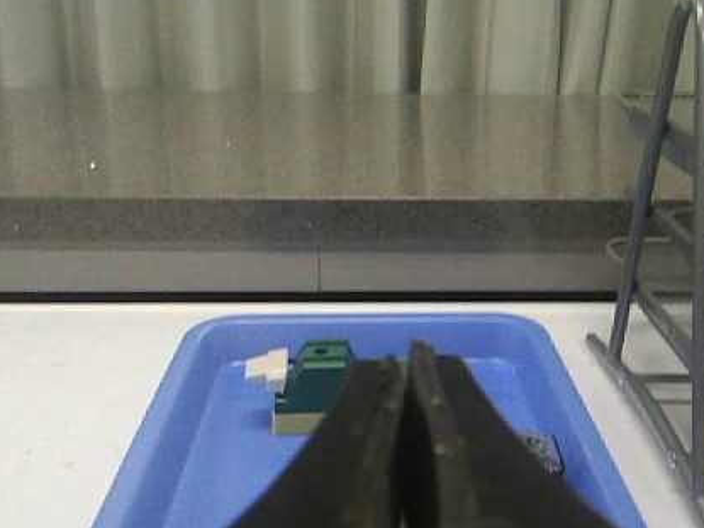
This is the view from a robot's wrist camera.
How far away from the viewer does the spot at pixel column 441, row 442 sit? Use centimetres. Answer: Close to 9.0 centimetres.
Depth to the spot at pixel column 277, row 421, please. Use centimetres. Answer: Estimated at 53.3 centimetres.
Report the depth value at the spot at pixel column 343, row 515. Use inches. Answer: About 3.1 inches.
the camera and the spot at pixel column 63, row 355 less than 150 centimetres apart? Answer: Yes
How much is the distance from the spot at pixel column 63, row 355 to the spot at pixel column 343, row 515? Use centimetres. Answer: 62.2 centimetres or so.
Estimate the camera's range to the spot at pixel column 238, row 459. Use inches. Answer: Roughly 20.2 inches from the viewpoint.
